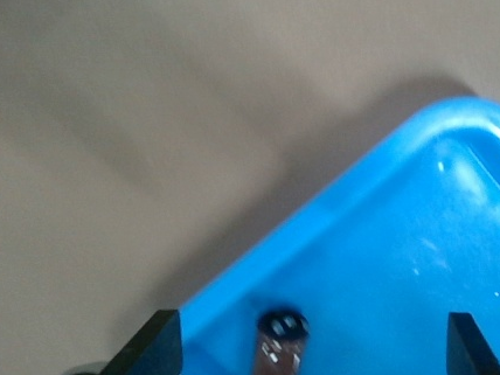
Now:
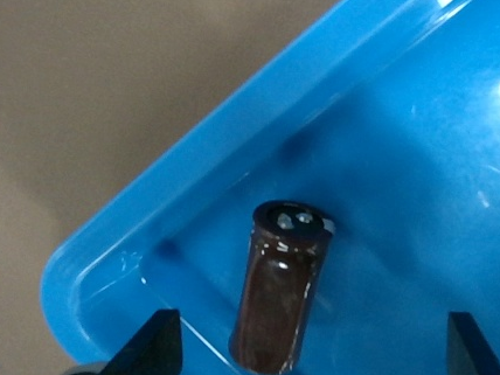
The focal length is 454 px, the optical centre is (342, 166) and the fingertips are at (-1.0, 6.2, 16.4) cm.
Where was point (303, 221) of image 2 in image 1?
[289, 325]
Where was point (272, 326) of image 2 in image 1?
out of view
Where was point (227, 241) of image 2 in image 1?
[235, 341]
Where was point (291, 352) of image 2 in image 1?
out of view
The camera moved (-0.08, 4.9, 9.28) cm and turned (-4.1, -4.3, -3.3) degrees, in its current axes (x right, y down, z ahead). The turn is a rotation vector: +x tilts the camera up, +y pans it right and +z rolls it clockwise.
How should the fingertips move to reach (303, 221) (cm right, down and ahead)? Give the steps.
Match in image 1: (289, 325)
Lens distortion: small
With the camera's turn undone = (289, 325) rotated by (4.1, 4.3, 3.3) degrees = (316, 286)
Disparity in y = 286 - 221 = 65 px
Pixels from centre = 286 - 166 = 120 px
Depth = (focal length * move down - pixels from centre * move ahead) / disparity = (454 * 4.9 - 120 * 9.28) / 65 = (2224.6 - 1113.6) / 65 = 1111 / 65 = 17.1 cm
Right of the camera = (x - centre x) * depth / focal length = (303 - 342) * 17.1 / 454 = -1.5 cm
Down from the camera = (y - centre y) * depth / focal length = (221 - 166) * 17.1 / 454 = 2.1 cm
From the fingertips = (right, down, depth) - fingertips = (-1.5, 2.1, 17.1) - (-1.0, 6.2, 16.4) = (-0.5, -4.1, 0.7) cm
Between the fingers? no
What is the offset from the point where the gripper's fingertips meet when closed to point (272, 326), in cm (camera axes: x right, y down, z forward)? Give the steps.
Match in image 1: out of view, so can't triangulate
Depth by eye: about 16.2 cm
Right of the camera = (x - centre x) * depth / focal length = (272 - 342) * 16.2 / 454 = -2.5 cm
Down from the camera = (y - centre y) * depth / focal length = (326 - 166) * 16.2 / 454 = 5.7 cm
From the fingertips = (right, down, depth) - fingertips = (-2.5, 5.7, 16.2) - (-1.0, 6.2, 16.4) = (-1.5, -0.5, -0.2) cm
Between the fingers? yes
